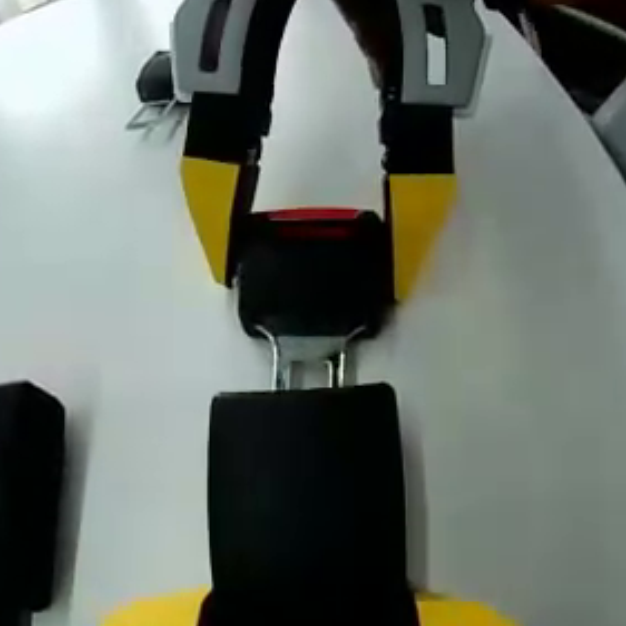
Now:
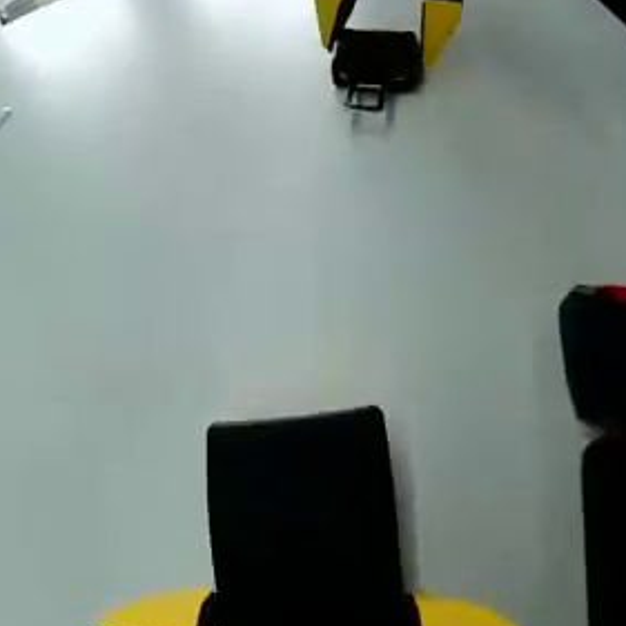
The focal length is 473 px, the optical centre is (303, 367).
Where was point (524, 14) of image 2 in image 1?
hidden
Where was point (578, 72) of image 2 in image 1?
hidden
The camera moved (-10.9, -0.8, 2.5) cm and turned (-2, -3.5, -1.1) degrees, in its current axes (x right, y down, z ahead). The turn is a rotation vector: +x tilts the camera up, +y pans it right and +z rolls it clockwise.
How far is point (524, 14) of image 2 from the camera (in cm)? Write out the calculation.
In image 1: hidden, so can't triangulate
Depth: about 27.3 cm
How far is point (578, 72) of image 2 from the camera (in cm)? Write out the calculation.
In image 1: hidden, so can't triangulate
Depth: about 23.0 cm
